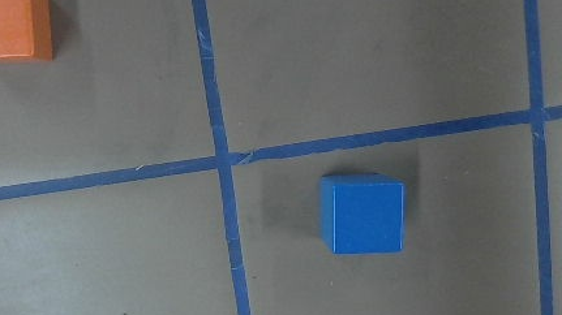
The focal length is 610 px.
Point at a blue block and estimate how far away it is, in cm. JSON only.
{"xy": [361, 206], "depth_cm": 41.5}
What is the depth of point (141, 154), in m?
0.458
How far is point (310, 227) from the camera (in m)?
0.467
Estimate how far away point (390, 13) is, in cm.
44.1
